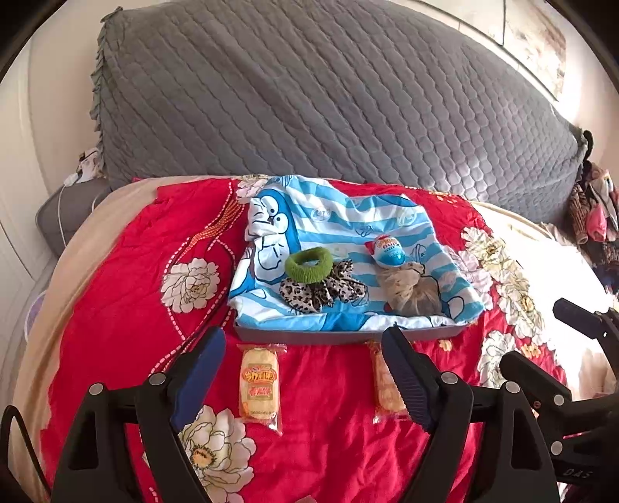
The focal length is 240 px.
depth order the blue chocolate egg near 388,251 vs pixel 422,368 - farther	the blue chocolate egg near 388,251
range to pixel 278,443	194 millimeters
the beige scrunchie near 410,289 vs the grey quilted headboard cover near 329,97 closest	the beige scrunchie
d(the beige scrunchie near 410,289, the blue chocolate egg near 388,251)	66 millimeters
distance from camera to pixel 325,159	583 millimeters
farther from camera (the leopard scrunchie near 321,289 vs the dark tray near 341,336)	the leopard scrunchie
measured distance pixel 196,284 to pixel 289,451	245 millimeters
